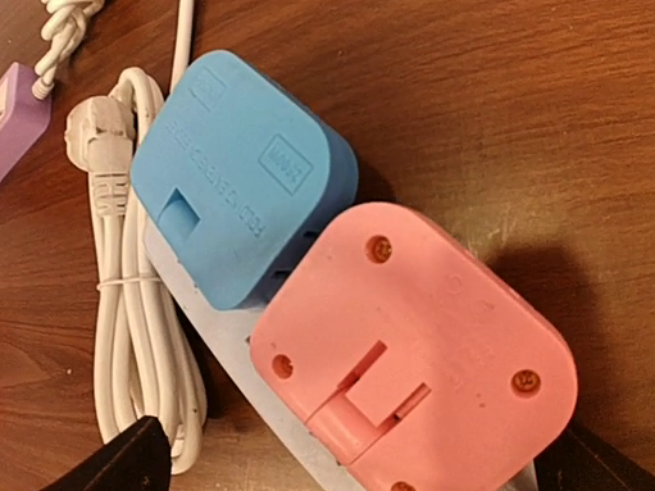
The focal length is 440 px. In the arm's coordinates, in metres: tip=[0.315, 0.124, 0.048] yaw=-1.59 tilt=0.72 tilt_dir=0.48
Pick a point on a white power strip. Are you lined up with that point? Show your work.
White power strip: pixel (224, 332)
Where the gripper would land if lowered vertically: (353, 447)
Offset right in the picture ≈ -0.048 m
Offset up in the picture ≈ 0.026 m
Picture right, in the arm's axes = (cos(yaw), sin(yaw)) = (cos(-1.59), sin(-1.59)) = (-0.019, -1.000)
Picture up, in the arm's axes = (-sin(yaw), cos(yaw)) = (1.000, -0.019)
Move = offset right × picture right + offset up × picture up = -0.048 × (-0.019, -1.000) + 0.026 × (1.000, -0.019) = (0.027, 0.048) m
New position = tip + move = (0.315, 0.124) + (0.027, 0.048) = (0.342, 0.172) m
Length of the move = √(0.027² + 0.048²) = 0.055 m
Lined up (within 0.02 m)? 0.055 ≥ 0.02, so no
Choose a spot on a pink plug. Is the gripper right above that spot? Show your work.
Pink plug: pixel (435, 383)
Where the gripper would land if lowered vertically: (353, 447)
Offset right in the picture ≈ 0.022 m
Offset up in the picture ≈ 0.018 m
Picture right, in the arm's axes = (cos(yaw), sin(yaw)) = (cos(-1.59), sin(-1.59)) = (-0.019, -1.000)
Picture up, in the arm's axes = (-sin(yaw), cos(yaw)) = (1.000, -0.019)
Move = offset right × picture right + offset up × picture up = 0.022 × (-0.019, -1.000) + 0.018 × (1.000, -0.019) = (0.018, -0.022) m
New position = tip + move = (0.315, 0.124) + (0.018, -0.022) = (0.333, 0.102) m
Length of the move = √(0.018² + (-0.022)²) = 0.028 m
Lined up (within 0.02 m)? 0.028 ≥ 0.02, so no
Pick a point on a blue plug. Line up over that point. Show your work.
Blue plug: pixel (241, 176)
Where the gripper would land if lowered vertically: (353, 447)
Offset right in the picture ≈ -0.026 m
Offset up in the picture ≈ 0.068 m
Picture right, in the arm's axes = (cos(yaw), sin(yaw)) = (cos(-1.59), sin(-1.59)) = (-0.019, -1.000)
Picture up, in the arm's axes = (-sin(yaw), cos(yaw)) = (1.000, -0.019)
Move = offset right × picture right + offset up × picture up = -0.026 × (-0.019, -1.000) + 0.068 × (1.000, -0.019) = (0.068, 0.025) m
New position = tip + move = (0.315, 0.124) + (0.068, 0.025) = (0.383, 0.149) m
Length of the move = √(0.068² + 0.025²) = 0.072 m
Already lined up (within 0.02 m)? 0.072 ≥ 0.02, so no
